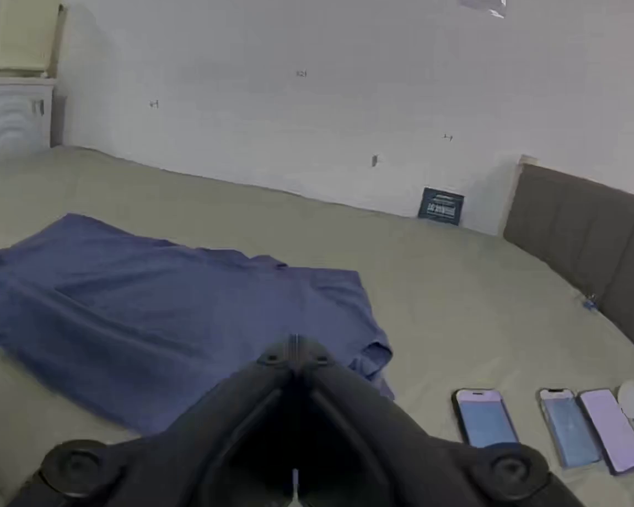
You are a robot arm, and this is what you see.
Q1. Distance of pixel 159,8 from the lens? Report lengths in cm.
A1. About 95.0 cm from the camera.

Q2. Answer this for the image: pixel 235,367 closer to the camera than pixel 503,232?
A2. yes

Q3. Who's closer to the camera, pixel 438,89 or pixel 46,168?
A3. Pixel 46,168, it seems.

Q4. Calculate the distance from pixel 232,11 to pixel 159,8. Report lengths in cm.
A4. About 36.5 cm apart.

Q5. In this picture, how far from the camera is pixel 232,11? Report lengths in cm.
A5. It's roughly 95.4 cm from the lens.

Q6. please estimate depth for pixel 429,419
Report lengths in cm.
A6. 32.8 cm.

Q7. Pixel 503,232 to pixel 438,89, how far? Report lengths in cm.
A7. About 61.8 cm apart.

